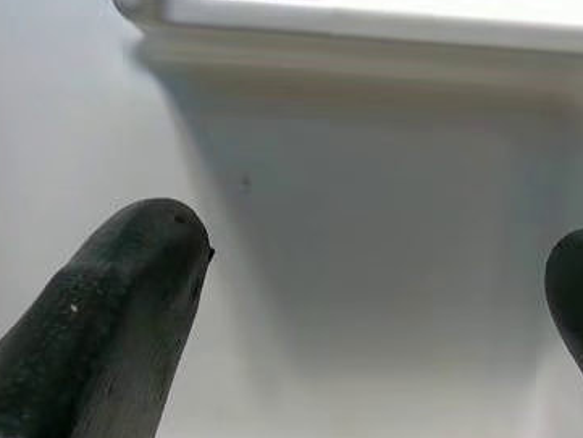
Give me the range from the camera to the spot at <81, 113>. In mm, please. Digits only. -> 285
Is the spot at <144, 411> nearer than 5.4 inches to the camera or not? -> Yes
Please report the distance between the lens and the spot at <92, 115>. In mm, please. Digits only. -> 284
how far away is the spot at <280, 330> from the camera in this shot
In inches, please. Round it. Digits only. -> 12
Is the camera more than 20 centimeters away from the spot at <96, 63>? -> Yes
